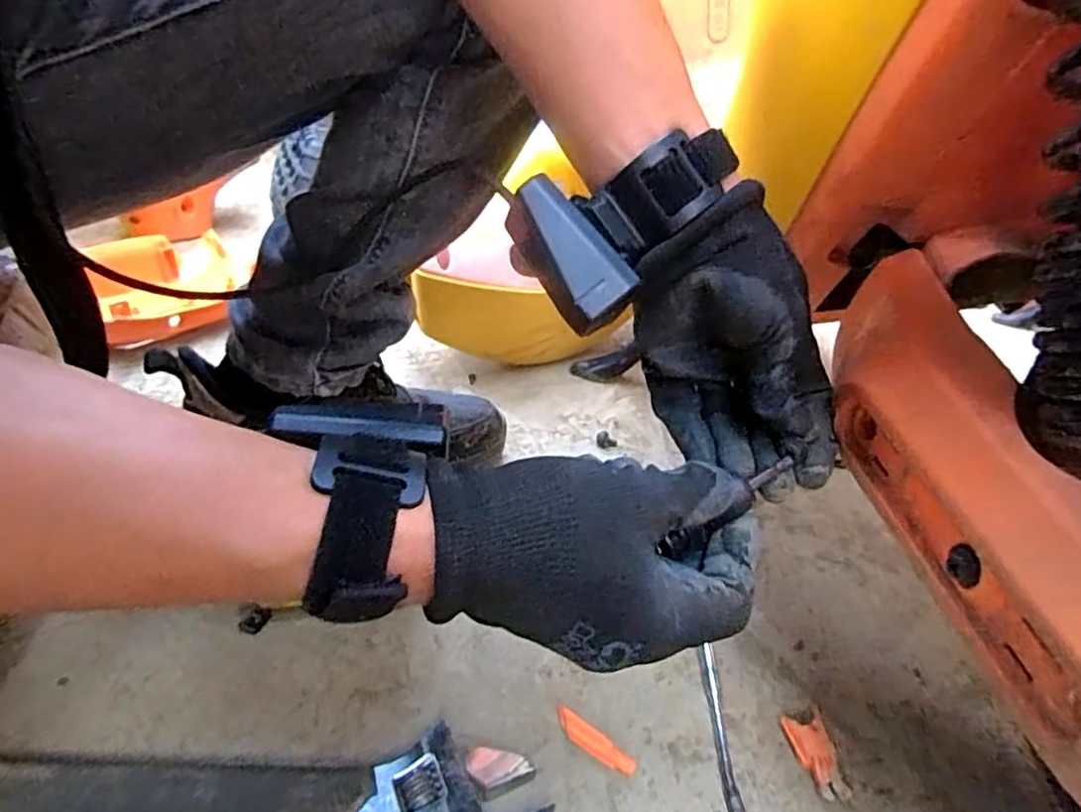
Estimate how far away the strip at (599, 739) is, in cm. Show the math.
Opposite edges: (558, 715), (635, 772)
Physical size ≈ 5.3 cm
Apparent size = √((635 − 558)² + (772 − 715)²) = 96 px
Focal length ≈ 650 px
Depth = focal length × physical size ÷ apparent size = 650 × 5.3 ÷ 96 = 35.9 cm
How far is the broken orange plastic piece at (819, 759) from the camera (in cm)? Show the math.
Opposite edges: (796, 715), (835, 801)
Physical size ≈ 5.3 cm
Apparent size = √((835 − 796)² + (801 − 715)²) = 94 px
Depth = focal length × physical size ÷ apparent size = 650 × 5.3 ÷ 94 = 36.6 cm
